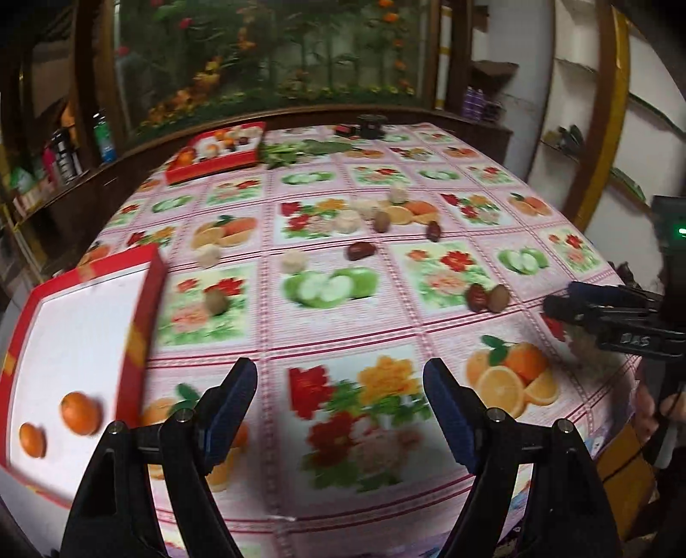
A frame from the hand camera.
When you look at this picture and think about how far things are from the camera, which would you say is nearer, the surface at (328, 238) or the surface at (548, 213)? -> surface at (328, 238)
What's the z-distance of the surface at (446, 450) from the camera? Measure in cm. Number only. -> 13.2
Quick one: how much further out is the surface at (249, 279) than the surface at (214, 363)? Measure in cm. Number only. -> 6.3
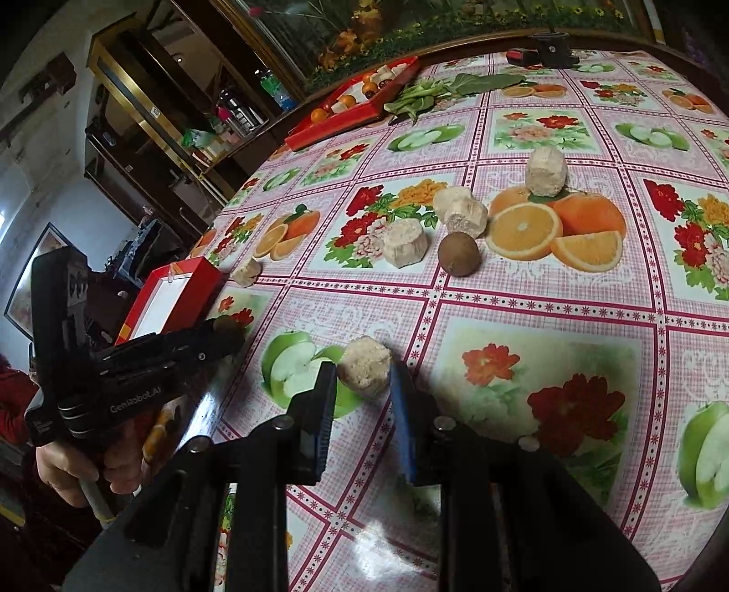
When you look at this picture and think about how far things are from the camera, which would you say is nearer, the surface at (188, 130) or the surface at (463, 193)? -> surface at (463, 193)
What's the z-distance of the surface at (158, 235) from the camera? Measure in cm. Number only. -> 291.9
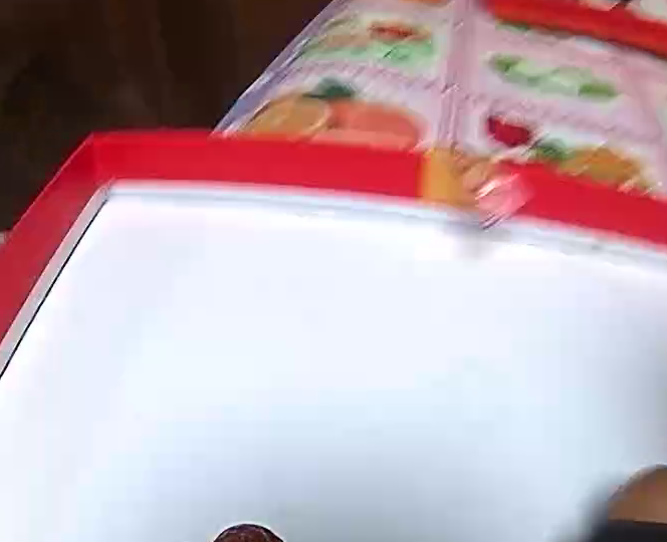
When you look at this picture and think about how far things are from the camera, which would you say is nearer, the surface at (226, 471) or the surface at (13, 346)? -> surface at (226, 471)
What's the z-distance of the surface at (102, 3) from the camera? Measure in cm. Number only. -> 124.0
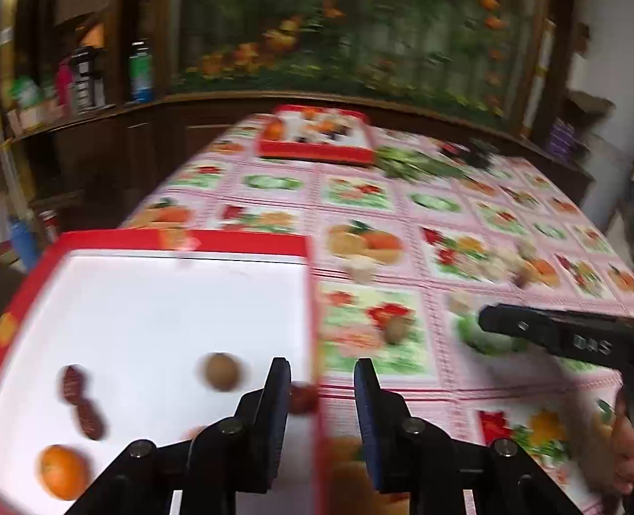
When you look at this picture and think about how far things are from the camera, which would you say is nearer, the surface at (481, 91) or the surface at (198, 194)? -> surface at (198, 194)
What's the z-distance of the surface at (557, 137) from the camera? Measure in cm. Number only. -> 116.9
